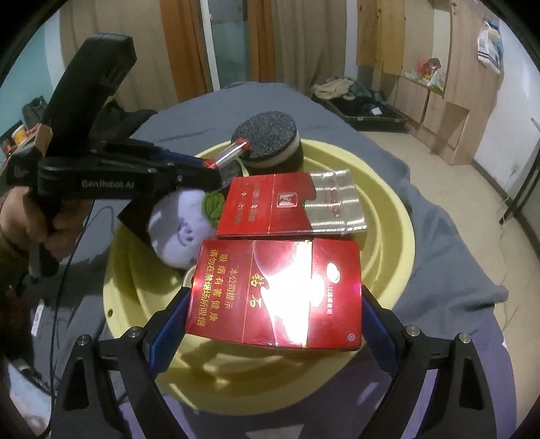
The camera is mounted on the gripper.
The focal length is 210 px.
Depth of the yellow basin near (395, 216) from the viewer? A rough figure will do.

17 centimetres

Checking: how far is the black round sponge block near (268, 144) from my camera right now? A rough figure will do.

19 centimetres

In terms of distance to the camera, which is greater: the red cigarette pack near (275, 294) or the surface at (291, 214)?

The surface at (291, 214)

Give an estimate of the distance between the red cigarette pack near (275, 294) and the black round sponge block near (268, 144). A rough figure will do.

14 centimetres

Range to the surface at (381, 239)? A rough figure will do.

17 centimetres

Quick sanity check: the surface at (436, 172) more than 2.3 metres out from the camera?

No

